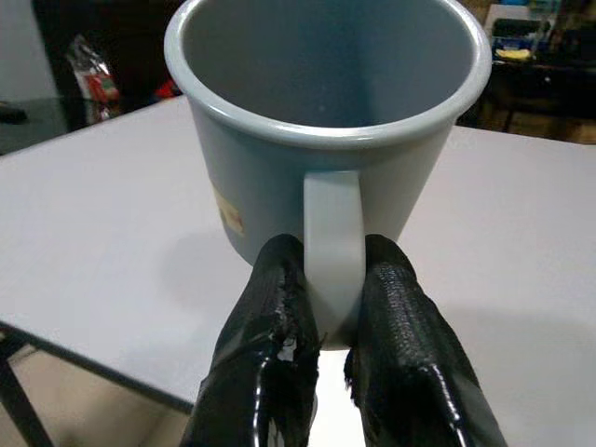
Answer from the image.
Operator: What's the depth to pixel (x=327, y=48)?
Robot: Looks like 5.6 in.
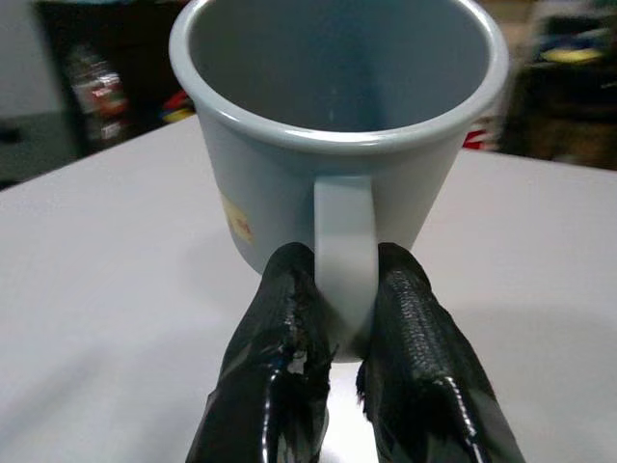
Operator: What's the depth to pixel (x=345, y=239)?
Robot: Looks like 3.0 in.
